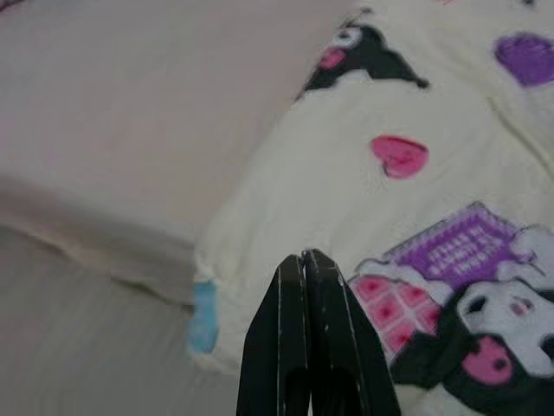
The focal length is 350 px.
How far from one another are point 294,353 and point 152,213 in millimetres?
484

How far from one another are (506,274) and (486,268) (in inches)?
0.66

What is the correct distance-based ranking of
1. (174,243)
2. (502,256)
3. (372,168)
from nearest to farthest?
(502,256) < (372,168) < (174,243)

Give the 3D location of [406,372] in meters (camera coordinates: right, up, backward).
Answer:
(0.102, -0.134, -0.286)

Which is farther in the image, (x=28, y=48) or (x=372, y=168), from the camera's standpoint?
(x=28, y=48)

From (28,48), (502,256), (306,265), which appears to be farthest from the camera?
(28,48)

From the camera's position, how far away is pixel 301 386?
68mm

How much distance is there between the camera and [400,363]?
0.29 meters

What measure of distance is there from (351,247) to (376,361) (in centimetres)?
28.0

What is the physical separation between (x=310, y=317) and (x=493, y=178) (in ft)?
1.24

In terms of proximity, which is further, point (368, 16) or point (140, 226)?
point (368, 16)

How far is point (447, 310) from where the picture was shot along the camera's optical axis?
0.30 m

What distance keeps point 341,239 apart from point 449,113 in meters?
0.22

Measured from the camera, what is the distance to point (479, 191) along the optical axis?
14.74 inches

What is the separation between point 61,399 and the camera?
0.82 m

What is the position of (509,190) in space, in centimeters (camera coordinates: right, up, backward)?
(24.0, 1.8, -36.9)

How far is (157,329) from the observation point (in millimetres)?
873

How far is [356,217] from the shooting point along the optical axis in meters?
0.36

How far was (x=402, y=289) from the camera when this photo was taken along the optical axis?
314mm

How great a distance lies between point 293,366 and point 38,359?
3.447ft

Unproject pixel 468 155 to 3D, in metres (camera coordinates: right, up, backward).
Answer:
(0.214, 0.059, -0.400)

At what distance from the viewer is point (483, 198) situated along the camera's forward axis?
0.37 meters

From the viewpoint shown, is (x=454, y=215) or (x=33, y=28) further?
(x=33, y=28)
